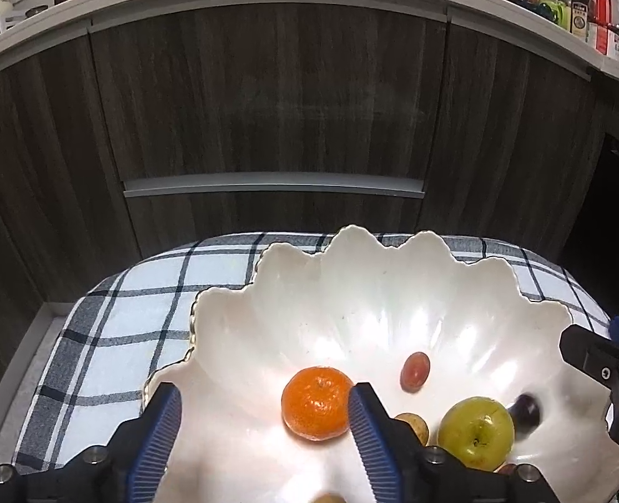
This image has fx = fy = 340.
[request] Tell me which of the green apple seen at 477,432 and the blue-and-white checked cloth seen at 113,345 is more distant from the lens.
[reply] The blue-and-white checked cloth.
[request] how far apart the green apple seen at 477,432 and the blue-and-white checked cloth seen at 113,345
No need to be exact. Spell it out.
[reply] Ten inches.
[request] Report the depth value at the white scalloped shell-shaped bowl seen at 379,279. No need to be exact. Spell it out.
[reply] Ten inches.
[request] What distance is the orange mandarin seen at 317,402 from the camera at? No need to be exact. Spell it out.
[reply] Seven inches.
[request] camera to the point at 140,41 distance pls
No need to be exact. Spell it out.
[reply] Seventeen inches.
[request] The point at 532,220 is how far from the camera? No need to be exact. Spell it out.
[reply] Twenty-six inches.
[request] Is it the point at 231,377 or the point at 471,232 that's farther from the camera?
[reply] The point at 471,232.
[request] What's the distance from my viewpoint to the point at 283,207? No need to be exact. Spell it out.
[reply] Twenty-six inches.
